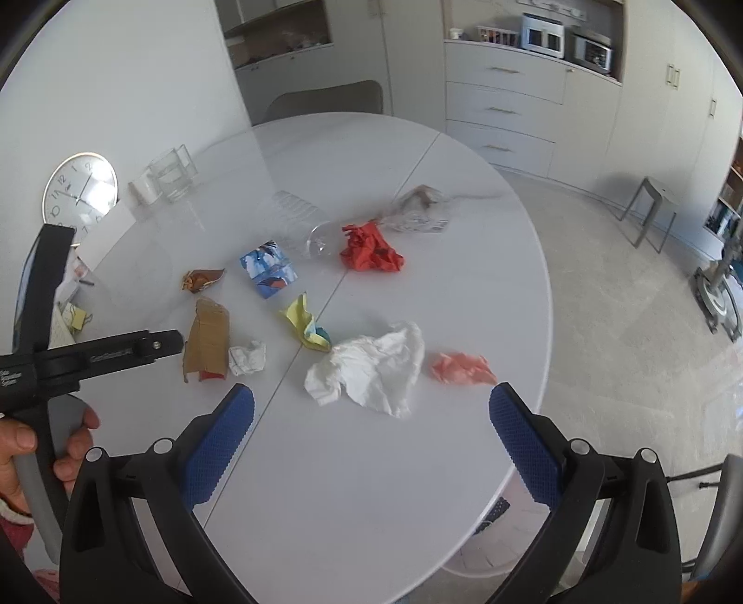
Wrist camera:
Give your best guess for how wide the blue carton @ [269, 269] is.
50 millimetres

